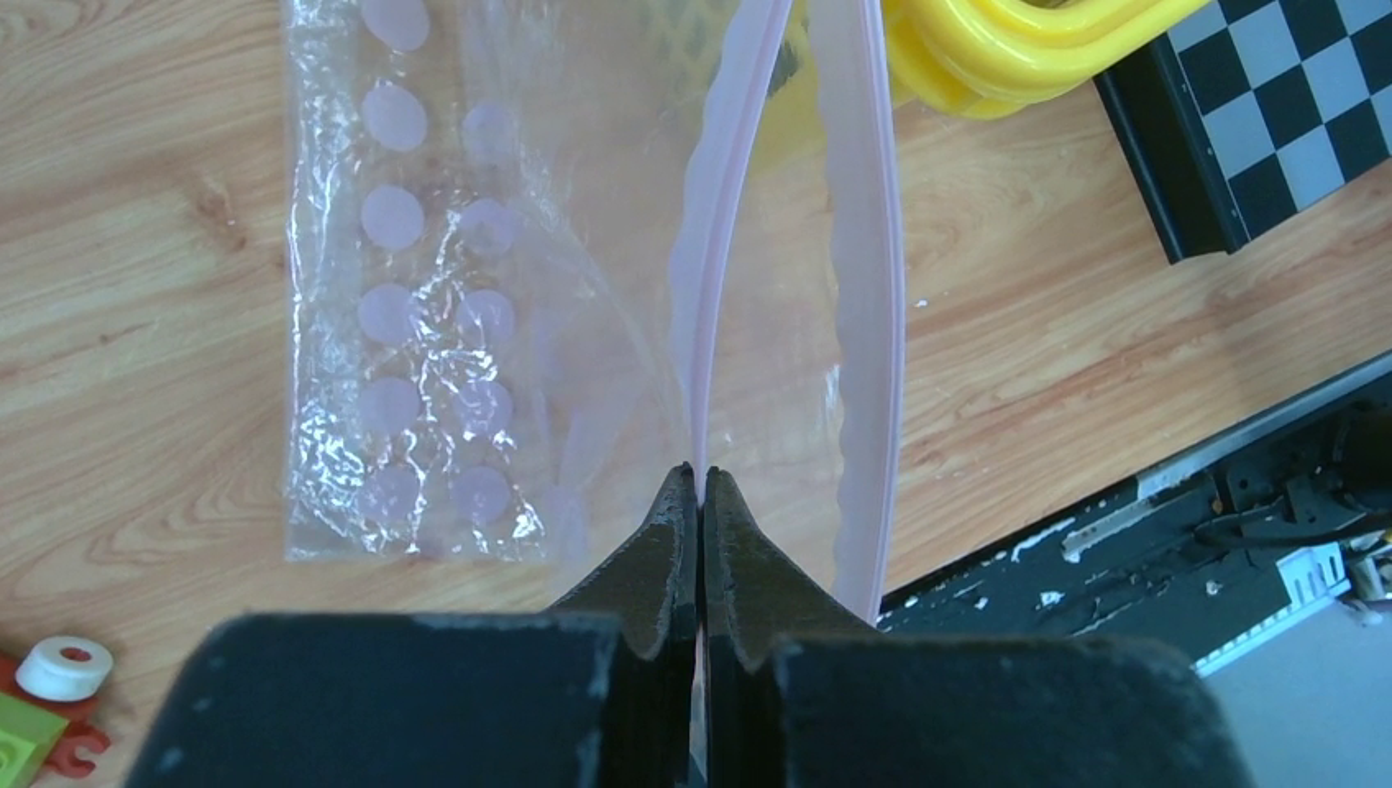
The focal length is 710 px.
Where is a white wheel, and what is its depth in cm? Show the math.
Pixel: (64, 668)
Edge pixels: (64, 637), (64, 701)
Apparent span = 701 - 637 = 64 px
Actual span ~ 2.6 cm
Distance from the camera = focal length * actual span / apparent span = 710 * 2.6 / 64 = 28.8 cm
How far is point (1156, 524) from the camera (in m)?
0.412
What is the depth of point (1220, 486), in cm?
41.7
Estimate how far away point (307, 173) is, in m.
0.308
